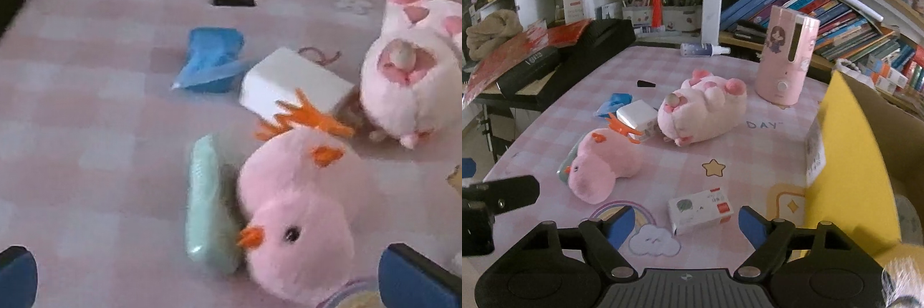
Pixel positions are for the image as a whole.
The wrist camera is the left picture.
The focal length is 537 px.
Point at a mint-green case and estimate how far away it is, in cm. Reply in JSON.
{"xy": [207, 207], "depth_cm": 23.8}
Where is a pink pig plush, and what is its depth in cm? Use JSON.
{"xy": [422, 64], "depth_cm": 27.4}
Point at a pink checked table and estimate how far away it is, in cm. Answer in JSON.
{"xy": [93, 72], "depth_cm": 32.8}
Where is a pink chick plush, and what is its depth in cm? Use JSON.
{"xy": [294, 228], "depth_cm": 21.3}
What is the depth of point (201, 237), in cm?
22.9
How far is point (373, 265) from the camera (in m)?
0.25
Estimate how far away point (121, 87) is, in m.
0.32
